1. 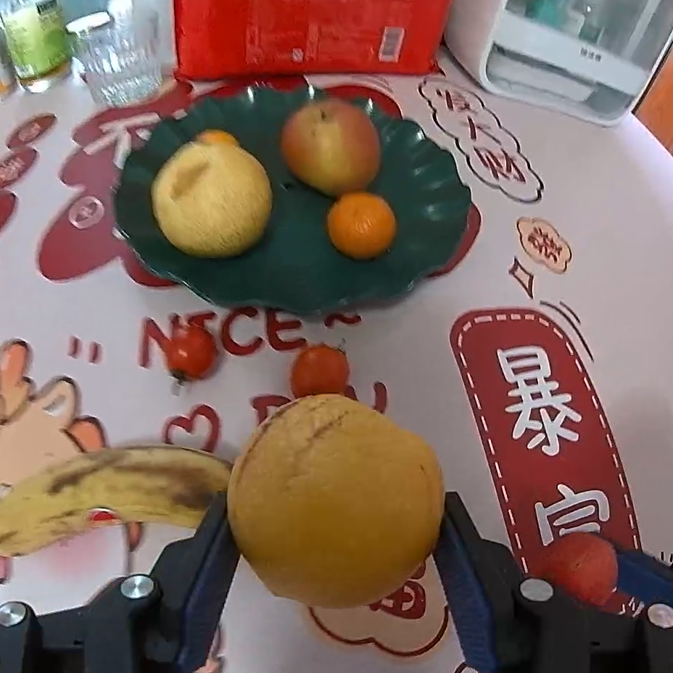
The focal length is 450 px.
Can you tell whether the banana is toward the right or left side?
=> left
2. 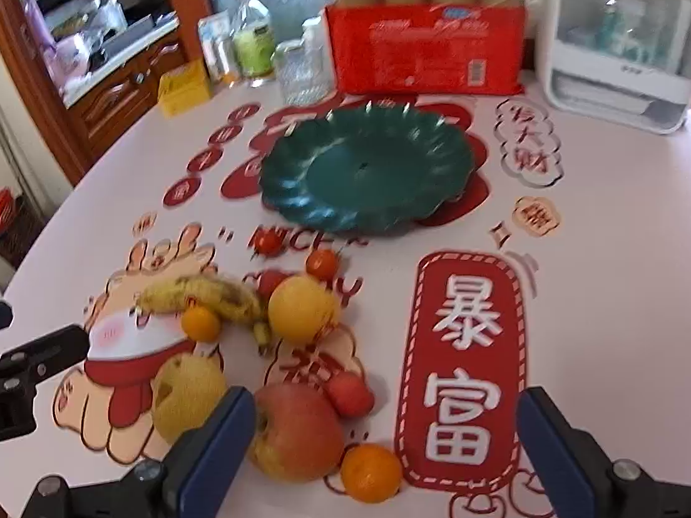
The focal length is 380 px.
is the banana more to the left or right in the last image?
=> left
